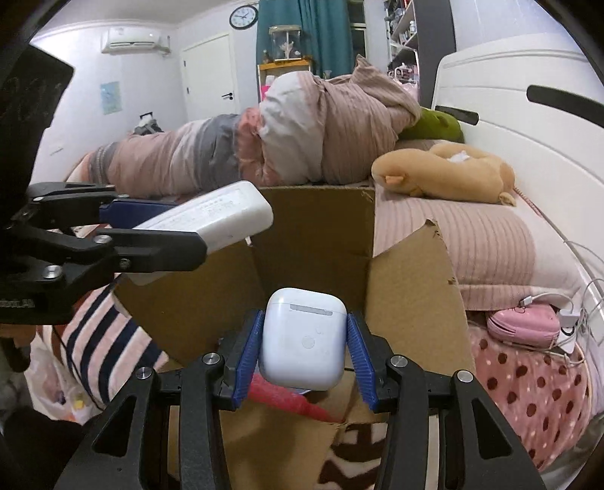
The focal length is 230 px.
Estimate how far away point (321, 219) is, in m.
0.205
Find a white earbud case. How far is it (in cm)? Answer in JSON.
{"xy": [302, 348], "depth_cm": 9.9}
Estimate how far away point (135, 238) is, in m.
0.078
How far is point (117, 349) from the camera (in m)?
0.250
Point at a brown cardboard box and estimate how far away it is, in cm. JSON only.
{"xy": [317, 245], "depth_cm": 22.4}
